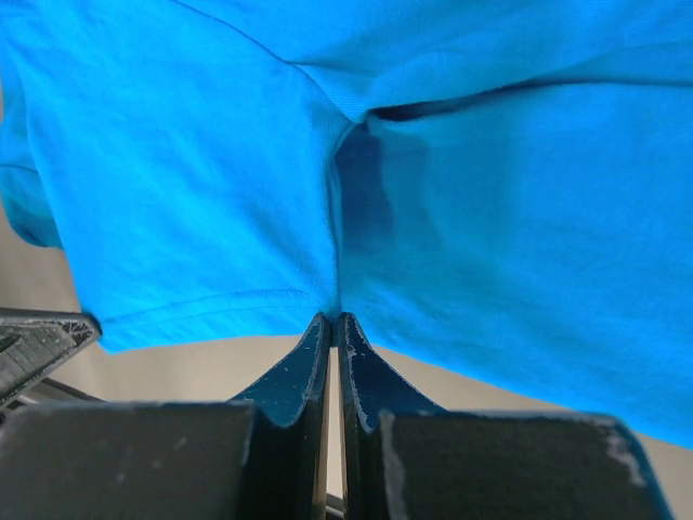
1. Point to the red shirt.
No red shirt visible.
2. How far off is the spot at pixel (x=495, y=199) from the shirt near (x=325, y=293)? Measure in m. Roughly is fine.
0.07 meters.
